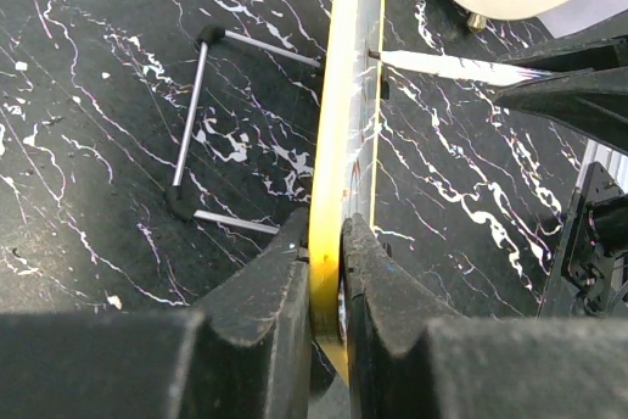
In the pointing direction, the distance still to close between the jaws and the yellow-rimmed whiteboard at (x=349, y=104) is 1 cm.
